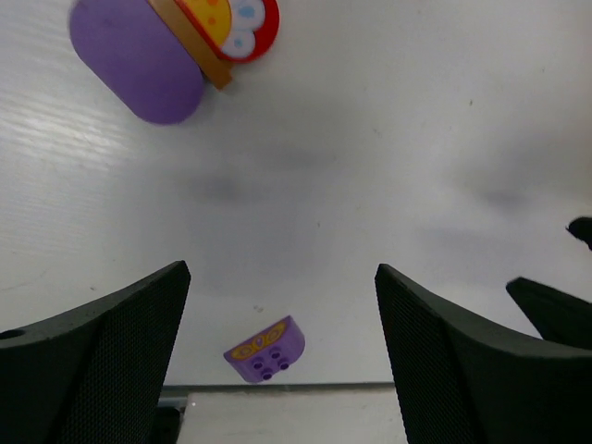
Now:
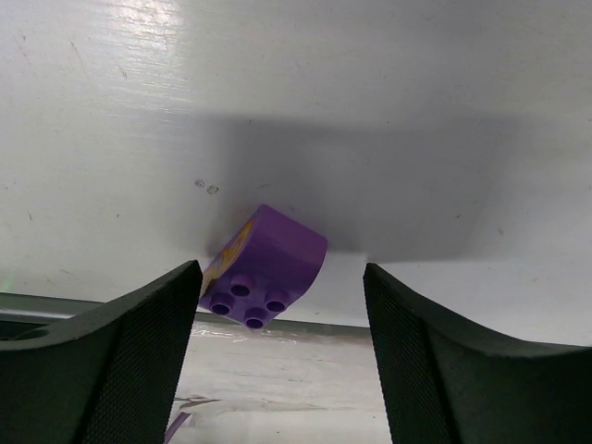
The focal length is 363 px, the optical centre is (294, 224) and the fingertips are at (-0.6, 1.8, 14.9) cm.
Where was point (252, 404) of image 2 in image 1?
out of view
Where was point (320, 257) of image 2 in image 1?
[305, 339]
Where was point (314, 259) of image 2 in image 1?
[303, 340]
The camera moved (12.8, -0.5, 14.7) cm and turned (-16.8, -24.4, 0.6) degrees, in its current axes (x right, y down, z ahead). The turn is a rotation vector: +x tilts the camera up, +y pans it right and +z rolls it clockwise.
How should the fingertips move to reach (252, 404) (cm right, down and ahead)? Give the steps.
Match in image 1: out of view, so can't triangulate
Depth ≈ 27.0 cm
Right of the camera = (x - centre x) · depth / focal length = (252 - 294) · 27.0 / 363 = -3.1 cm
Down from the camera = (y - centre y) · depth / focal length = (404 - 224) · 27.0 / 363 = 13.4 cm
Offset = (right, down, depth) - fingertips = (-3.1, 13.4, 27.0) - (-0.6, 1.8, 14.9) = (-2.5, 11.6, 12.1) cm
Between the fingers? no
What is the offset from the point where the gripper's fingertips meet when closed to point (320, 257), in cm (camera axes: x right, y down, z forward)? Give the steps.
Match in image 1: (305, 339)
Lens distortion: small
Without the rotation = (305, 339) rotated by (16.8, 24.4, -0.6) degrees = (469, 233)
Shift in x = 469 - 320 = 149 px
Pixels from centre = 469 - 294 = 175 px
Depth = (focal length · move right - pixels from centre · move ahead) / shift = (363 · 12.8 - 175 · 14.7) / 149 = (4646.4 - 2572.5) / 149 = 2073.9 / 149 = 13.9 cm
Right of the camera = (x - centre x) · depth / focal length = (320 - 294) · 13.9 / 363 = 1.0 cm
Down from the camera = (y - centre y) · depth / focal length = (257 - 224) · 13.9 / 363 = 1.3 cm
Offset = (right, down, depth) - fingertips = (1.0, 1.3, 13.9) - (-0.6, 1.8, 14.9) = (1.6, -0.5, -1.0) cm
Between the fingers? maybe
